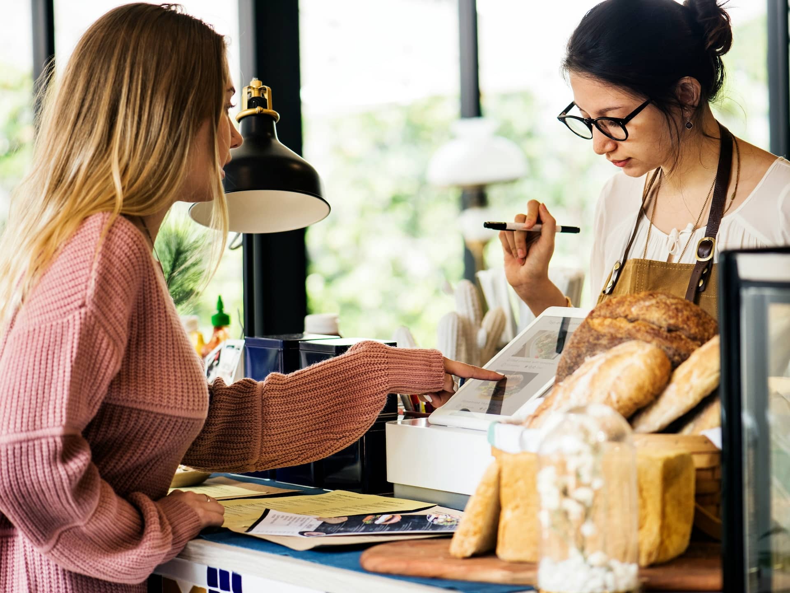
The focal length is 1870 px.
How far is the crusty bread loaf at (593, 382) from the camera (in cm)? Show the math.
Edge pixels: (525, 425), (669, 360)
Actual size ≈ 18.6 cm
Size in pixels = sqrt((669 - 525)^2 + (425 - 360)^2) = 158 px
Distance from the camera = focal length * actual size / size in pixels = 1870 * 18.6 / 158 = 220.1 cm
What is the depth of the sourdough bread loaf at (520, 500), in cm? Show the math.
Edge pixels: (519, 452), (517, 561)
Actual size ≈ 12.8 cm
Size in pixels = sqrt((519 - 517)^2 + (561 - 452)^2) = 109 px
Distance from the camera = focal length * actual size / size in pixels = 1870 * 12.8 / 109 = 219.6 cm
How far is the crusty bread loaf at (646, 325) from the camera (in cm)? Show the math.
Edge pixels: (564, 348), (717, 329)
Actual size ≈ 19.1 cm
Size in pixels = sqrt((717 - 564)^2 + (348 - 329)^2) = 154 px
Distance from the camera = focal length * actual size / size in pixels = 1870 * 19.1 / 154 = 231.9 cm
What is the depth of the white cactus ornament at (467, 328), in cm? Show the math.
Edge pixels: (474, 285), (444, 355)
Actual size ≈ 17.1 cm
Size in pixels = sqrt((474 - 444)^2 + (355 - 285)^2) = 76 px
Distance from the camera = focal length * actual size / size in pixels = 1870 * 17.1 / 76 = 420.8 cm
